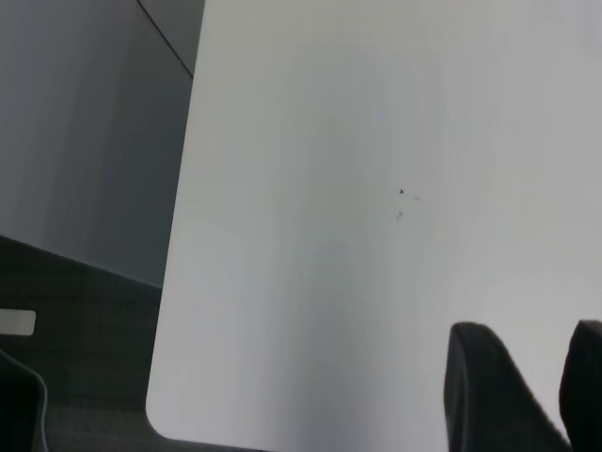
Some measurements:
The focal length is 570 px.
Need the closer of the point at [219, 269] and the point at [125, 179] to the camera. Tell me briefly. That's the point at [219, 269].
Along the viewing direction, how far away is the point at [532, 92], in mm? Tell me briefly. Depth: 523 mm.
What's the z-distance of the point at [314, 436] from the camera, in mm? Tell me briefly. Roughly 482 mm from the viewpoint.
